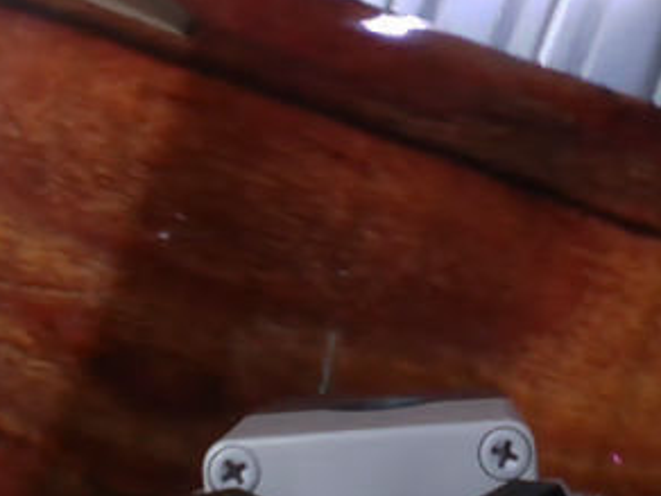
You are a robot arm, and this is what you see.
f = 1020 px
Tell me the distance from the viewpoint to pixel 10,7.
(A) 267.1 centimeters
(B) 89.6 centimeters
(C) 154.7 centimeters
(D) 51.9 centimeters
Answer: D
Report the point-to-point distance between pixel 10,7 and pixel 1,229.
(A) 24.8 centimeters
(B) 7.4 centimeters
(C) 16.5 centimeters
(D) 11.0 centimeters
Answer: D
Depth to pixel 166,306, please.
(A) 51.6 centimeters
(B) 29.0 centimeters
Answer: A
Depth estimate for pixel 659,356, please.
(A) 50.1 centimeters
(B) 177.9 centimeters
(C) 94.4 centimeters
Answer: A
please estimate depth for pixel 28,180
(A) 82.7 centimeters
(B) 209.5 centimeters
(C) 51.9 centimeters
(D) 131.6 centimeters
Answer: C
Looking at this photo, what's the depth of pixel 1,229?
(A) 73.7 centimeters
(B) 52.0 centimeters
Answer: B
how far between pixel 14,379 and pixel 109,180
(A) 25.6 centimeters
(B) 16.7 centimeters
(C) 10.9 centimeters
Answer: C
